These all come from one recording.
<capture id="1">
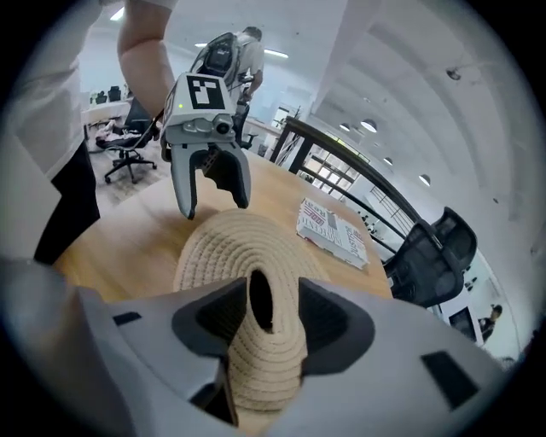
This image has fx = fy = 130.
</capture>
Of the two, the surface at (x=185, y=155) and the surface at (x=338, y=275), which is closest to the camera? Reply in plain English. The surface at (x=185, y=155), I think.
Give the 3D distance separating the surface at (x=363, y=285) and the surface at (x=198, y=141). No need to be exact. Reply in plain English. Close to 546 mm.
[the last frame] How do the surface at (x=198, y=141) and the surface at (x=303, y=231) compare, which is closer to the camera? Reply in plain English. The surface at (x=198, y=141) is closest.
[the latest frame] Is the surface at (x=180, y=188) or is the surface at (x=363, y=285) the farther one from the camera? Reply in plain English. the surface at (x=363, y=285)
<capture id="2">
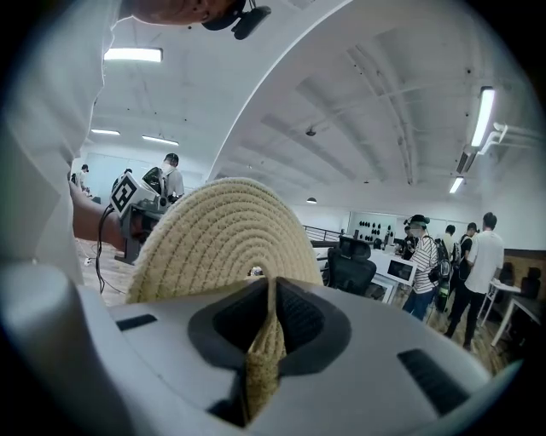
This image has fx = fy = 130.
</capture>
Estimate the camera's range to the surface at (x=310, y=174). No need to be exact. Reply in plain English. The camera is 6042 mm from the surface at (x=310, y=174).
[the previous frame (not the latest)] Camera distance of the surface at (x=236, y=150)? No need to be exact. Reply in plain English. Close to 199 mm.
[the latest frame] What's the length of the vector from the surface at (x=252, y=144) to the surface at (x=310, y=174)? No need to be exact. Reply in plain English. Best guess: 3186 mm.
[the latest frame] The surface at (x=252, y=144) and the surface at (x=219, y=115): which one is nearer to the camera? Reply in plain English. Pretty sure it's the surface at (x=219, y=115).
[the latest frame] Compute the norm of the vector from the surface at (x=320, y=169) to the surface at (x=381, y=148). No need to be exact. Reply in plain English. approx 2697 mm
